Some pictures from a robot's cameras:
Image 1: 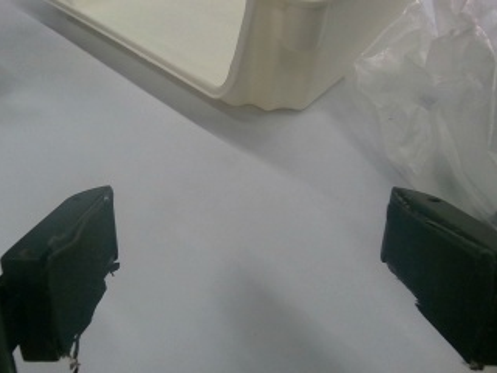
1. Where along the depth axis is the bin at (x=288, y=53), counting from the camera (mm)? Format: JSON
{"result_mm": 178}
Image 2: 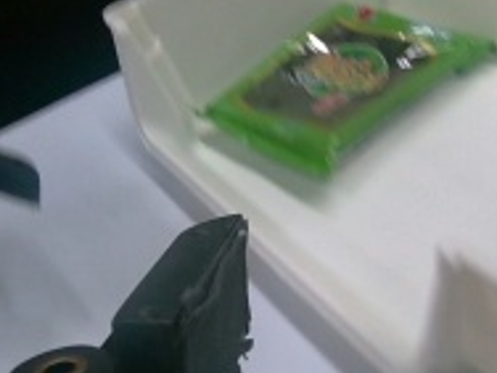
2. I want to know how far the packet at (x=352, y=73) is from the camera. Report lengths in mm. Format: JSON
{"result_mm": 332}
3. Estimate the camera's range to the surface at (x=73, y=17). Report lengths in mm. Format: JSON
{"result_mm": 1111}
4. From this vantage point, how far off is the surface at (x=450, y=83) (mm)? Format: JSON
{"result_mm": 329}
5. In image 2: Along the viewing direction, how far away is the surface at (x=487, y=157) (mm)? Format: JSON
{"result_mm": 278}
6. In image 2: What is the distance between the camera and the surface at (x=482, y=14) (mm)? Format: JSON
{"result_mm": 332}
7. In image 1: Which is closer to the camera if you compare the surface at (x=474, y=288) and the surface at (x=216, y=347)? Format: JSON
{"result": "surface at (x=474, y=288)"}
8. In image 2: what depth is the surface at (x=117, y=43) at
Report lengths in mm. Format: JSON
{"result_mm": 321}
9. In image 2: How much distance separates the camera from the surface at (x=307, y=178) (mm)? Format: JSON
{"result_mm": 307}
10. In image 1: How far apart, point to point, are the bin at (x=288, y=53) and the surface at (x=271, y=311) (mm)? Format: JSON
{"result_mm": 128}
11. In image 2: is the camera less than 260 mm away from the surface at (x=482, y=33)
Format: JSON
{"result": false}
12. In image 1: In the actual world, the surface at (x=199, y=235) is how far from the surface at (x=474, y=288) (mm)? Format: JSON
{"result_mm": 121}
